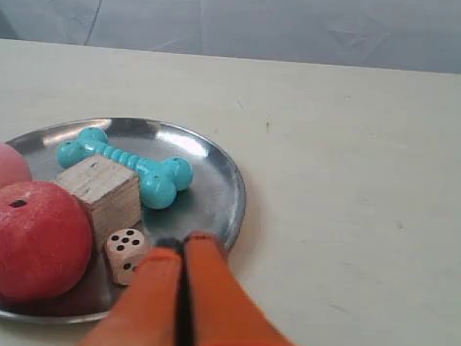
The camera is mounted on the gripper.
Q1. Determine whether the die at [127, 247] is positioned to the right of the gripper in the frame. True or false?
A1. false

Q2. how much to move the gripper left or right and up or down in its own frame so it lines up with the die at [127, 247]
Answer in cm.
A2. left 3.9 centimeters; down 11.2 centimeters

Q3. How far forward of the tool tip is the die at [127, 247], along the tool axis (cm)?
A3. 19.1 centimeters

